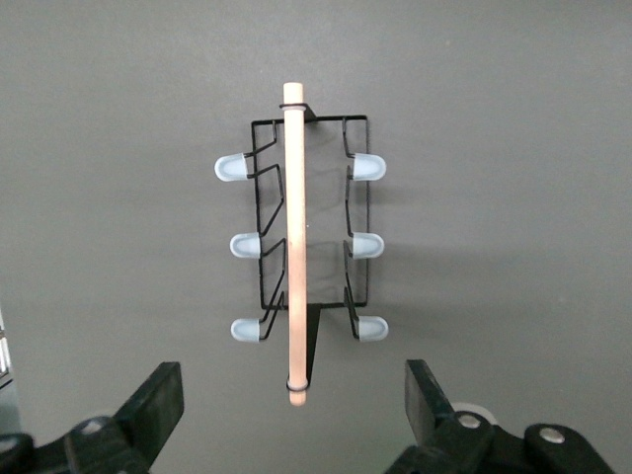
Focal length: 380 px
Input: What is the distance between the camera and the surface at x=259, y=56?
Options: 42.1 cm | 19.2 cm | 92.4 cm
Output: 42.1 cm
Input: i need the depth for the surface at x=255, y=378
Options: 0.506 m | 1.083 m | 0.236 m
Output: 0.506 m
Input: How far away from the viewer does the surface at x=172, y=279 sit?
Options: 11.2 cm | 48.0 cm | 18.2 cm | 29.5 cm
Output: 48.0 cm
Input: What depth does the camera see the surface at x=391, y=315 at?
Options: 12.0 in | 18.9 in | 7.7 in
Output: 18.9 in
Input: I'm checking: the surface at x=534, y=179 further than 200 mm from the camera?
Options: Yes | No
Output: Yes
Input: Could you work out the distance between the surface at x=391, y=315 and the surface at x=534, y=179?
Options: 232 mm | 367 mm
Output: 232 mm
